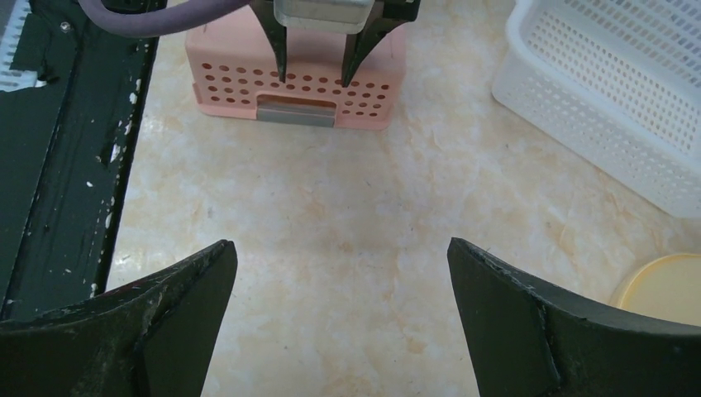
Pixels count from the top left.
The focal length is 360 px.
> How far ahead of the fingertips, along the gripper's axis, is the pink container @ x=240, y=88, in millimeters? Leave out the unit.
209
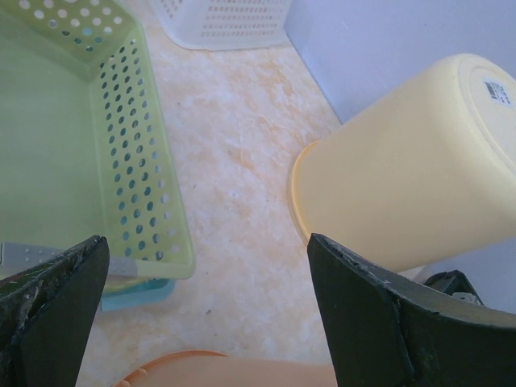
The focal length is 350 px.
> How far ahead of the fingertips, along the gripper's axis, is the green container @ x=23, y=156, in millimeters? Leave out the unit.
122
